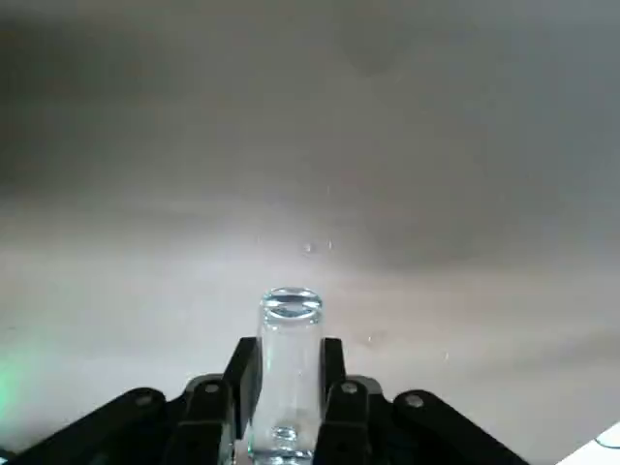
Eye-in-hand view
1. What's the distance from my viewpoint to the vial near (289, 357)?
Depth: 14.3 cm.
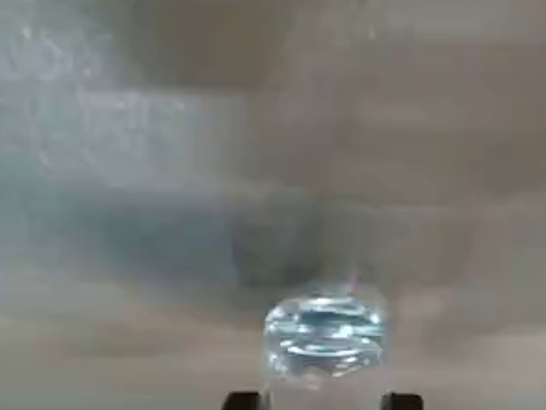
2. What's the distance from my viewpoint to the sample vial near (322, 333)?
Depth: 16.3 cm.
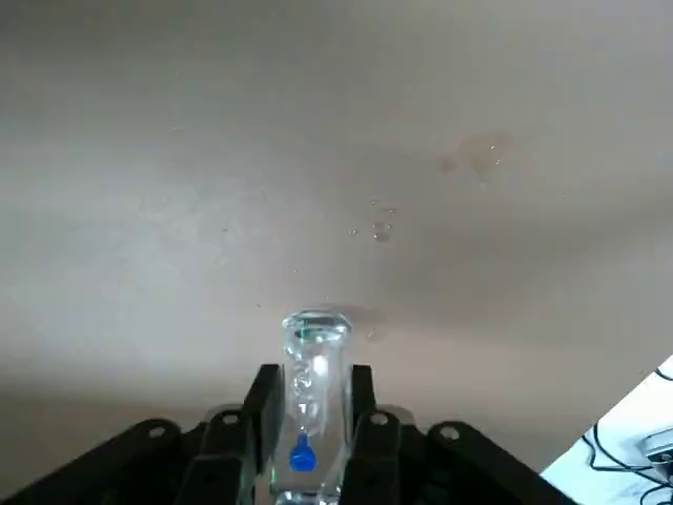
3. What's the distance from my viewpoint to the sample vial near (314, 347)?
Depth: 13.7 cm.
